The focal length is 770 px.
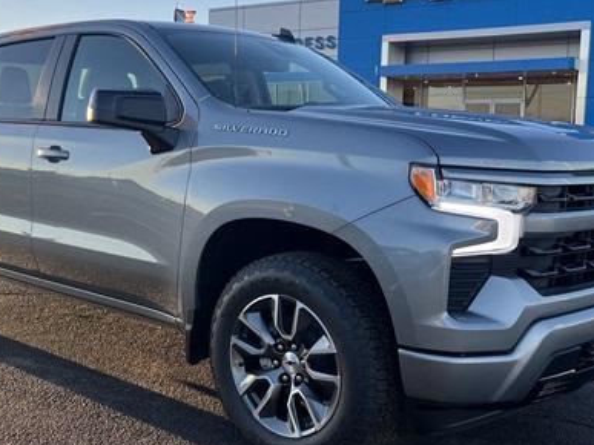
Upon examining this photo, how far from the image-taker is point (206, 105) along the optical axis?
352 centimetres

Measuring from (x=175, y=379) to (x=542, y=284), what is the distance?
7.10 feet

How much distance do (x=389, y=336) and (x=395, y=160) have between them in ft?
2.25

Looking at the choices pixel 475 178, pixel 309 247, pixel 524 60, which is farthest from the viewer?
pixel 524 60

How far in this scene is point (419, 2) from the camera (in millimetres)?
27356

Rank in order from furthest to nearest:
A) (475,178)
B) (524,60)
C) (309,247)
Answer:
(524,60) > (309,247) > (475,178)

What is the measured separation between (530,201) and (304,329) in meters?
1.01

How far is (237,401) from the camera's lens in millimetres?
3359

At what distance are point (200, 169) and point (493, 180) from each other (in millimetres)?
1297

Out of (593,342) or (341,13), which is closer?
(593,342)

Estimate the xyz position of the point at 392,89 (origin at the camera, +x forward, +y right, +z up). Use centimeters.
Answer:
(2918, 352, 496)

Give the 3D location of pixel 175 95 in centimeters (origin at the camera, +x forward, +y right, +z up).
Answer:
(363, -58, 61)

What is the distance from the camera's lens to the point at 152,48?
150 inches

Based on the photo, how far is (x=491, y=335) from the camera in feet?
9.12

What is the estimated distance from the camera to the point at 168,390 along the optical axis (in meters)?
4.10

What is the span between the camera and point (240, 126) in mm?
3363

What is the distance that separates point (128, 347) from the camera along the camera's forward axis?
481 cm

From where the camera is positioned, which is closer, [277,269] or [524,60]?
[277,269]

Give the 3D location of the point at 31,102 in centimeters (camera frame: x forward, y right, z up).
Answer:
(434, -154, 70)

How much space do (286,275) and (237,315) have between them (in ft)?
1.08

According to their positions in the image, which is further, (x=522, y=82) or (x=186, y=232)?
(x=522, y=82)

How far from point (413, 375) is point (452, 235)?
536 millimetres

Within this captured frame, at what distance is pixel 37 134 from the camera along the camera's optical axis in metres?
4.16
